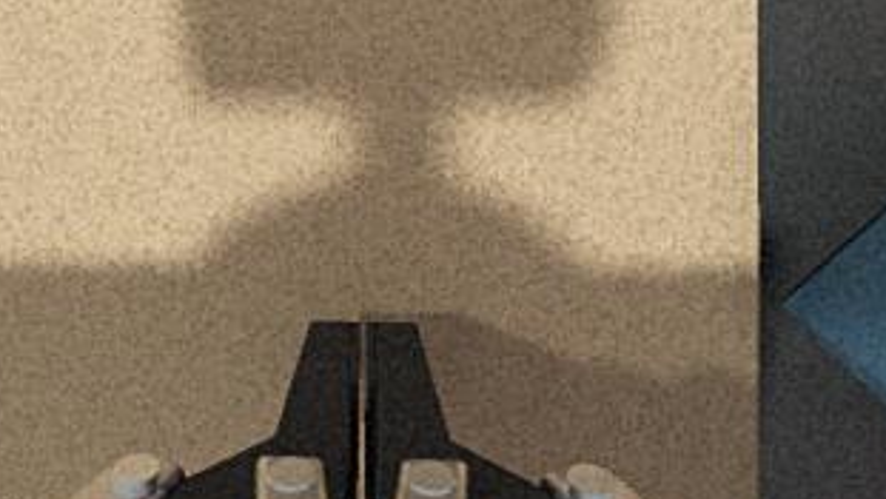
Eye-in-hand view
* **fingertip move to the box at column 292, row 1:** Left by 1.1 centimetres / up by 5.4 centimetres / forward by 1.1 centimetres
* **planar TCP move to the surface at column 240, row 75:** Left by 1.8 centimetres / up by 4.4 centimetres
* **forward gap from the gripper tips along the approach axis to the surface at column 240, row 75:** 1.0 centimetres
